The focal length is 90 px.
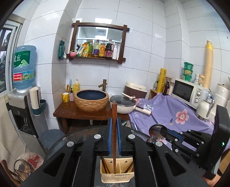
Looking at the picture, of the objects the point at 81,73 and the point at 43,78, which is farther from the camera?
the point at 81,73

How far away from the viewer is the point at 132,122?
2.872 ft

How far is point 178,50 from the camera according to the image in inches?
35.08

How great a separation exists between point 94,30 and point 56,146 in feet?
4.31

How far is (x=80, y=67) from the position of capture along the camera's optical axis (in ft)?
3.49

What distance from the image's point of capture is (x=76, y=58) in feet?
3.33

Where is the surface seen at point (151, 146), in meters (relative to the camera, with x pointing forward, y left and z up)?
(0.071, -0.035, -0.048)

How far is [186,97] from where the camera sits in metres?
0.77

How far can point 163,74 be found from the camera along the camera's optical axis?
1.12m

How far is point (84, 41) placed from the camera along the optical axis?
95.2 cm

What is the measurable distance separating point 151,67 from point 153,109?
69.9 centimetres

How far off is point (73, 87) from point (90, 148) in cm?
112.9

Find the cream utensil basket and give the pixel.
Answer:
(117,177)

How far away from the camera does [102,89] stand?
47.33 inches

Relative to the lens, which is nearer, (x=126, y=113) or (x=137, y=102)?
(x=126, y=113)

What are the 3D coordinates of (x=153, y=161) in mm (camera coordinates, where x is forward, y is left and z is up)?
(57, -34, -56)

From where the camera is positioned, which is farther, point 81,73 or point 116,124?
point 81,73

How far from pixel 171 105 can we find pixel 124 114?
57.4 cm
